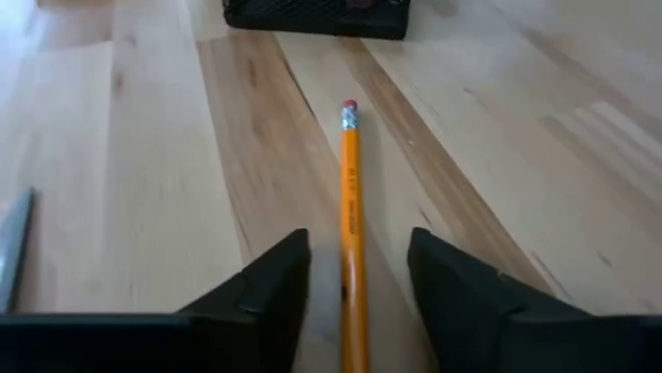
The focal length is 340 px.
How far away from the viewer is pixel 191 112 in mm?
130

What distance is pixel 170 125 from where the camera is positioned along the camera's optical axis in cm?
12.6

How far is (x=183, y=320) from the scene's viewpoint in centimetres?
3.5

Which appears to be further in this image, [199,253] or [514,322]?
[199,253]

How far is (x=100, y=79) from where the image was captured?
0.140 meters

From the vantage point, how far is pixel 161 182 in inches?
4.36

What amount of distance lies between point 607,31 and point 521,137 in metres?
0.106

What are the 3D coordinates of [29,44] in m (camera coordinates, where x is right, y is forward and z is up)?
(-0.141, 0.154, 0.067)

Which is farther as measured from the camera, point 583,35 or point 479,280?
point 583,35

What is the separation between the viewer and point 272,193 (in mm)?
109

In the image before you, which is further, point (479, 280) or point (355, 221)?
point (355, 221)

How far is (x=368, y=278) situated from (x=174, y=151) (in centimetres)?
8.0

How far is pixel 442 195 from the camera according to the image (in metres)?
0.110

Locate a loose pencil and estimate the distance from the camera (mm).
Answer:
(352, 207), 101 mm

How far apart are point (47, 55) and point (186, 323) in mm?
178

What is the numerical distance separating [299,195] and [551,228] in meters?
0.082

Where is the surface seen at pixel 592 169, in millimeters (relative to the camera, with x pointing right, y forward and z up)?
(94, 121, 7)

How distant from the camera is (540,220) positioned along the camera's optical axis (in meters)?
0.108
